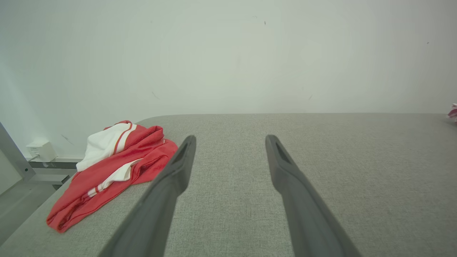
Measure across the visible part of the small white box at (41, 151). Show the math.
Real size ≈ 10.9 cm
Endpoints: (36, 140), (47, 162)
Size in the image = √((47 − 36)² + (162 − 140)²) = 25 px
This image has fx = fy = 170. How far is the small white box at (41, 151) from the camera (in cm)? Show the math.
Distance from the camera = focal length × real size / size in the image = 170 × 10.9 / 25 = 74.1 cm
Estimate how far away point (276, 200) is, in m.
0.228
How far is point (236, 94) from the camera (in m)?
0.634
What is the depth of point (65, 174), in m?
0.728
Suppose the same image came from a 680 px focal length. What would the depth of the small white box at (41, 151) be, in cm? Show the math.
Distance from the camera = focal length × real size / size in the image = 680 × 10.9 / 25 = 296.5 cm
